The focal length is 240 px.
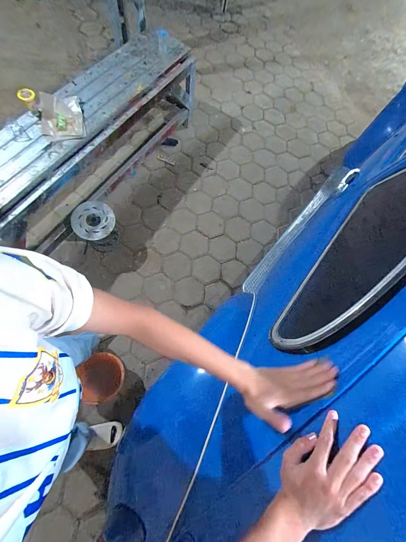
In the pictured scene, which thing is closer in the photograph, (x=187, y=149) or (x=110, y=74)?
(x=110, y=74)

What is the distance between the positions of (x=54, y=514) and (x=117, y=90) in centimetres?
236.5

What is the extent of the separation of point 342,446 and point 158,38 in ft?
7.428

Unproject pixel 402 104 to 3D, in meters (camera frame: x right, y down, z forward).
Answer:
(1.275, -1.060, 1.501)

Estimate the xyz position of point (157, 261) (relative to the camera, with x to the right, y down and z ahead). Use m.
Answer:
(-0.324, -0.066, 1.661)

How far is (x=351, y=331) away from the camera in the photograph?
1.414 feet

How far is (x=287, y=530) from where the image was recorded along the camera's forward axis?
32.9 centimetres

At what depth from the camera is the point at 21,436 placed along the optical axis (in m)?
0.239

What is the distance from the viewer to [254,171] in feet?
6.282

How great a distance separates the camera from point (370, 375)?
372mm

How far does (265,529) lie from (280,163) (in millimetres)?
2149

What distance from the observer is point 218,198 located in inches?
71.53

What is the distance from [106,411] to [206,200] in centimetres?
151.7

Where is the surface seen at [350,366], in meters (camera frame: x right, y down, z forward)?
(0.248, 0.161, 0.396)

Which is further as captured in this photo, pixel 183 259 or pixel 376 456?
pixel 183 259

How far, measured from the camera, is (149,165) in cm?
183.5

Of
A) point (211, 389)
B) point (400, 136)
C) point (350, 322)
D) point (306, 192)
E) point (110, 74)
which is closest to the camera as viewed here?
point (350, 322)

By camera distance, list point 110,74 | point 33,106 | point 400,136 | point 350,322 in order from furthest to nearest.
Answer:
point 110,74, point 33,106, point 400,136, point 350,322

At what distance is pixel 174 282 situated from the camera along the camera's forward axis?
64.01 inches

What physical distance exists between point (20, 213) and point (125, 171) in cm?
75.6

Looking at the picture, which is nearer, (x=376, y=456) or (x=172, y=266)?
(x=376, y=456)

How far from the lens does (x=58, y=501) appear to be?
1218 mm

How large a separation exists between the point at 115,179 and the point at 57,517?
6.397 ft
